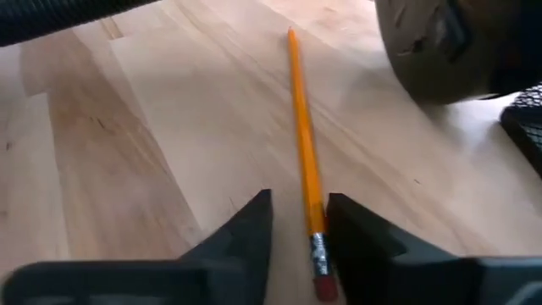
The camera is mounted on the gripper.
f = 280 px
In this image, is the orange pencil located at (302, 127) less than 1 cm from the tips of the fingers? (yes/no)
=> No.
